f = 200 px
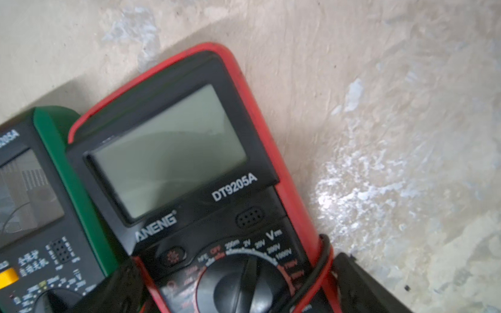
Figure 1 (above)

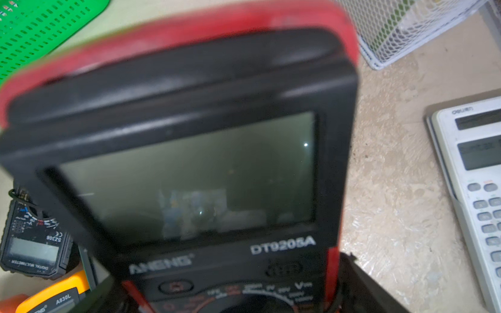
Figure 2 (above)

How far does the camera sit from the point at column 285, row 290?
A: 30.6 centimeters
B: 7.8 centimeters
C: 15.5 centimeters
B

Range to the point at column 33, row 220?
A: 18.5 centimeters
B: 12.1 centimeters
A

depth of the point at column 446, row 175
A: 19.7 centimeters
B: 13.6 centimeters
A

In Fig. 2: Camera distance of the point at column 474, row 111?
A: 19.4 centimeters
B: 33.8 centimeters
A

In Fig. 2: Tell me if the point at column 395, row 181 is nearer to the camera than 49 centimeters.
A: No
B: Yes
B

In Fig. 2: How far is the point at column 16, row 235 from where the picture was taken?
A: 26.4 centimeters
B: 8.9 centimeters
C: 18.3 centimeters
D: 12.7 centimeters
C

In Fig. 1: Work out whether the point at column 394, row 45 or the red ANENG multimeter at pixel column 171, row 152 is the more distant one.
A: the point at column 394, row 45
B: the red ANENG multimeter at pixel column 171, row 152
A

